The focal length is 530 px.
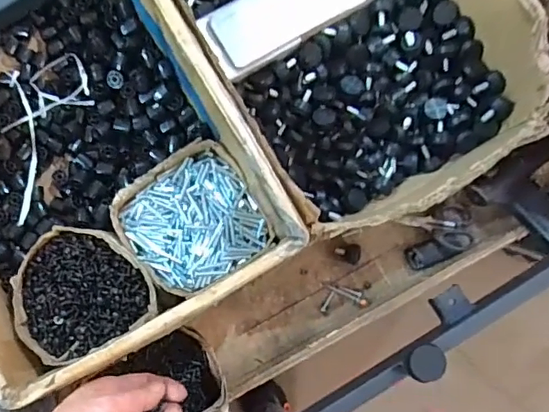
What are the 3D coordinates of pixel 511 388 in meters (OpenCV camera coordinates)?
(0.650, 0.529, 1.651)

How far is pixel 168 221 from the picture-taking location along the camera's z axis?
0.623m

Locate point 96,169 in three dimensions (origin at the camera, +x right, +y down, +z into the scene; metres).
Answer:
(-0.228, -0.047, 0.650)

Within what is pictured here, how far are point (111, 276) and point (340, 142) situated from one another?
0.339 meters

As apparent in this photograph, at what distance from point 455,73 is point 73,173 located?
1.618ft

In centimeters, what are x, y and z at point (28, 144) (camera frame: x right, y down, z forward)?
(-32.5, -8.2, 65.9)

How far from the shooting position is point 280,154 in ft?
2.327

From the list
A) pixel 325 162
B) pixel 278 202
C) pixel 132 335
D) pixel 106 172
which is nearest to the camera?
pixel 132 335

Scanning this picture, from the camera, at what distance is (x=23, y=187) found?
637 mm

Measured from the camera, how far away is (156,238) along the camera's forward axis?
2.015 feet

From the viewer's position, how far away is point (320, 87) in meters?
0.706

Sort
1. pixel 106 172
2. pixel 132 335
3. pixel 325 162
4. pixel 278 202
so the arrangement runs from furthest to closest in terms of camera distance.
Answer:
pixel 325 162
pixel 106 172
pixel 278 202
pixel 132 335

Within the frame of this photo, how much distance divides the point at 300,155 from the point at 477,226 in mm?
276

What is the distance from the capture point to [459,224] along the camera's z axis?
822 mm

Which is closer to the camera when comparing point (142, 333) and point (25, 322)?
point (142, 333)

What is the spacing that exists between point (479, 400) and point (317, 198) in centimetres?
129.0

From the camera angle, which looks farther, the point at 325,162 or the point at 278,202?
the point at 325,162

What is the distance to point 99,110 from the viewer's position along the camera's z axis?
0.664 metres

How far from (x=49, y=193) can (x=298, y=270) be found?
0.353 m

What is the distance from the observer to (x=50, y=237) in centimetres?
58.9

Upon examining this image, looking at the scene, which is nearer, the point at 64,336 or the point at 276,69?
the point at 64,336

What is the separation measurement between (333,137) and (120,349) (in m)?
0.396

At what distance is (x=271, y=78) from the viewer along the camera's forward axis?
67.9cm
